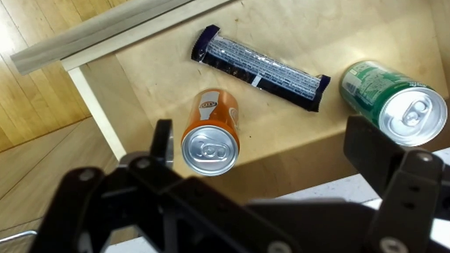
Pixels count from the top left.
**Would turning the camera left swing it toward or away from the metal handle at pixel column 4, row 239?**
toward

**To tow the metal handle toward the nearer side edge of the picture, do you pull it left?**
yes

